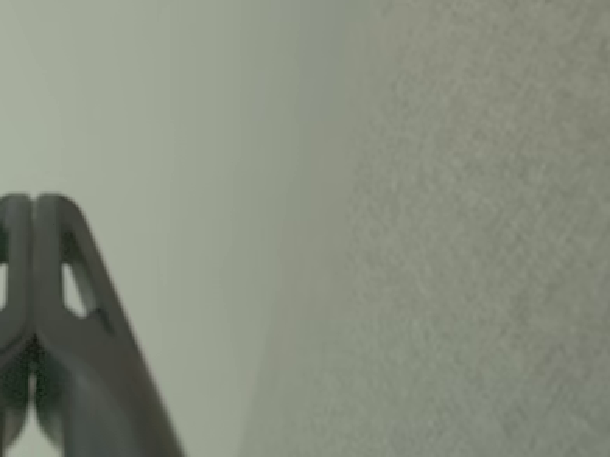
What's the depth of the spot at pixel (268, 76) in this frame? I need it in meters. ~0.77 meters
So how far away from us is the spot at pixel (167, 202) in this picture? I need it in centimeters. ~84 centimeters
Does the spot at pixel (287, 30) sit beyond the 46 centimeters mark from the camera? Yes
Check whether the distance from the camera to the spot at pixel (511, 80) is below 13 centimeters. No
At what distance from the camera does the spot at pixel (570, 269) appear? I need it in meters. ~0.24 meters
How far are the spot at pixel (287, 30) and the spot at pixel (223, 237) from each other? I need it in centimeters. ~25 centimeters
